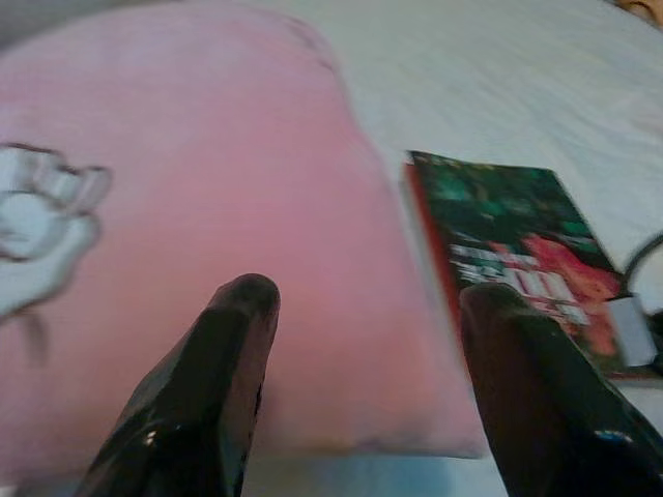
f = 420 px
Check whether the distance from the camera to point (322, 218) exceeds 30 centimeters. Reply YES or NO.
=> NO
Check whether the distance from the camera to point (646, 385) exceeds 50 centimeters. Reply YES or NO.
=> NO
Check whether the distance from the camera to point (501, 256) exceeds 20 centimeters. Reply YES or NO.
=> YES
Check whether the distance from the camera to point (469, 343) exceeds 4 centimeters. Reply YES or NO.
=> YES
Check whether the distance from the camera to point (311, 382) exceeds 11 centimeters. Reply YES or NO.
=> YES
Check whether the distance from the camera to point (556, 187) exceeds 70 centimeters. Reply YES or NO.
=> NO
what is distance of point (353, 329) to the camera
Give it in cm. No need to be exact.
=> 17 centimeters
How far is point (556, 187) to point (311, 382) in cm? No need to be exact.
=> 30 centimeters
